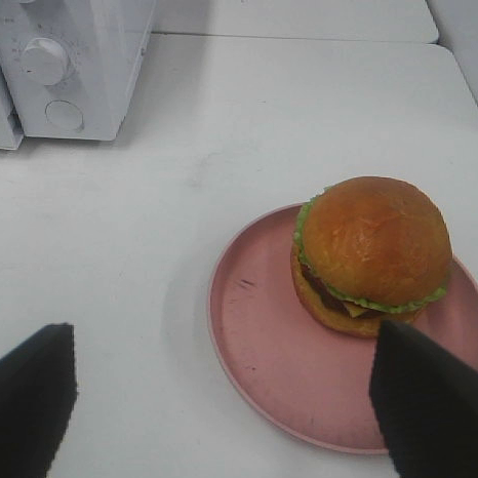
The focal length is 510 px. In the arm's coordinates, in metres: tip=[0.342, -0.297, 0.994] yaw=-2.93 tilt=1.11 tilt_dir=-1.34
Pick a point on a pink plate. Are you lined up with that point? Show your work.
Pink plate: at (255, 349)
Where the gripper would land if lowered vertically: below the picture
Offset right in the picture ~ 0.020 m
Offset up in the picture ~ 0.131 m
Picture right, in the arm's axes = (cos(yaw), sin(yaw)) = (cos(-2.93), sin(-2.93)) = (-0.978, -0.210)
Picture up, in the arm's axes = (-sin(yaw), cos(yaw)) = (0.210, -0.978)
Move = offset right * picture right + offset up * picture up = 0.020 * (-0.978, -0.210) + 0.131 * (0.210, -0.978) = (0.008, -0.132) m
Target = tip + move = (0.342, -0.297) + (0.008, -0.132) = (0.350, -0.429) m
Length of the move = sqrt(0.008**2 + (-0.132)**2) = 0.132 m
Lined up (within 0.02 m)? 0.132 >= 0.02, so no
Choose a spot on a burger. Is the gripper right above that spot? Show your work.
Burger: at (374, 251)
Where the gripper would land if lowered vertically: below the picture
Offset right in the picture ~ 0.090 m
Offset up in the picture ~ 0.141 m
Picture right, in the arm's axes = (cos(yaw), sin(yaw)) = (cos(-2.93), sin(-2.93)) = (-0.978, -0.210)
Picture up, in the arm's axes = (-sin(yaw), cos(yaw)) = (0.210, -0.978)
Move = offset right * picture right + offset up * picture up = 0.090 * (-0.978, -0.210) + 0.141 * (0.210, -0.978) = (-0.058, -0.157) m
Target = tip + move = (0.342, -0.297) + (-0.058, -0.157) = (0.284, -0.454) m
Length of the move = sqrt((-0.058)**2 + (-0.157)**2) = 0.167 m
Lined up (within 0.02 m)? 0.167 >= 0.02, so no
